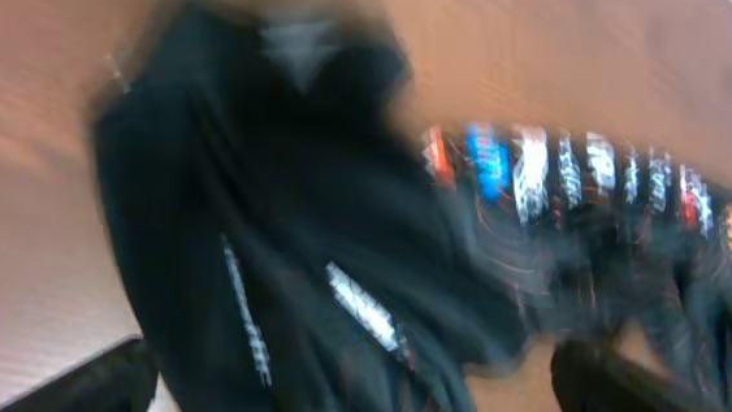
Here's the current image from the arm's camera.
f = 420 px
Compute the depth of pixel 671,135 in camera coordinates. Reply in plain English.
In camera coordinates, pixel 671,135 has a depth of 35.4 cm.
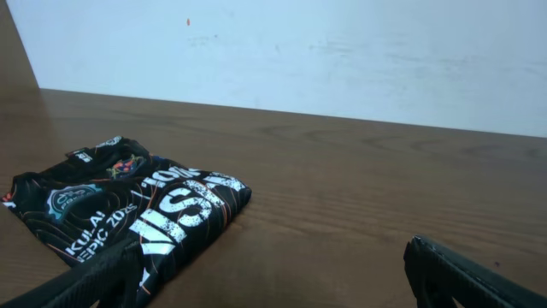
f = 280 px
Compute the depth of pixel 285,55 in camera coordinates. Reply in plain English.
In camera coordinates, pixel 285,55 has a depth of 55.8 cm.
